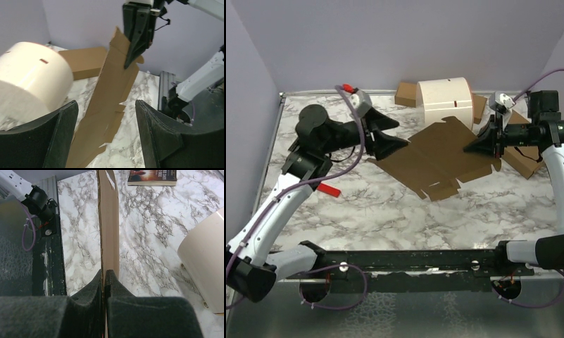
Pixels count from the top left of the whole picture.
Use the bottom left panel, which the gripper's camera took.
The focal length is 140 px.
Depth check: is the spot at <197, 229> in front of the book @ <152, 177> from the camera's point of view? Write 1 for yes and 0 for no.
1
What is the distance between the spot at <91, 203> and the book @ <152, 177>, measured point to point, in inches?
11.7in
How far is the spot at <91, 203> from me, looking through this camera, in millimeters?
636mm
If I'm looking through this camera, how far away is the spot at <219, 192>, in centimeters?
54.3cm
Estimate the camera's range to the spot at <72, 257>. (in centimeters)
53.7cm
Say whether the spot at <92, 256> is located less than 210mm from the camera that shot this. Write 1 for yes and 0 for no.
0
